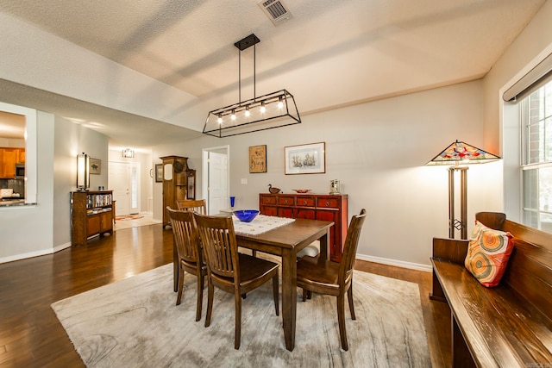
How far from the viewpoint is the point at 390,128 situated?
9.67ft

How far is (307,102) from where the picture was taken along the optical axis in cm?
337

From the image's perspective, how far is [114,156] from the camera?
721 cm

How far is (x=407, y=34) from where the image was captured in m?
2.17

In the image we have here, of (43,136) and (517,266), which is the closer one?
(517,266)

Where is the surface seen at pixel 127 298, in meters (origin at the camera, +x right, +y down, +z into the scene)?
(-1.52, 1.17, 2.07)

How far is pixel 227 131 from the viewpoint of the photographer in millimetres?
4562

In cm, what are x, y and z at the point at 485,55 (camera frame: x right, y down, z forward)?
(221, -136, 214)

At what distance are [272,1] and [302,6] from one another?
0.93ft

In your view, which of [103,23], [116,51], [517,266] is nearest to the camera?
[517,266]

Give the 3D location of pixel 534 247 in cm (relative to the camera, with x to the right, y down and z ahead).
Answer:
(160, 40, 126)

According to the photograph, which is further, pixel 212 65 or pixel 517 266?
pixel 212 65

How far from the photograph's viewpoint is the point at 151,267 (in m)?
2.86

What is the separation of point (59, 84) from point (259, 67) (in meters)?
2.58

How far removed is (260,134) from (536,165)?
362 centimetres

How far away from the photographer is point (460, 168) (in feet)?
6.91

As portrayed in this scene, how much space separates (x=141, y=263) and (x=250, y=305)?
2.03 metres

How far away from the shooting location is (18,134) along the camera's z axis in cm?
473

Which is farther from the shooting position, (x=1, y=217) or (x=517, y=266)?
(x=1, y=217)

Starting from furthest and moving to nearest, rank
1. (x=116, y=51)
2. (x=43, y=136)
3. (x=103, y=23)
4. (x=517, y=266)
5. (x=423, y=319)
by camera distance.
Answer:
(x=43, y=136) > (x=116, y=51) > (x=103, y=23) > (x=423, y=319) > (x=517, y=266)

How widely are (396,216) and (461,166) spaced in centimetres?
102

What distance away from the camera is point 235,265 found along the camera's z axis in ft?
4.79

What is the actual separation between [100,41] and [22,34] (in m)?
0.69
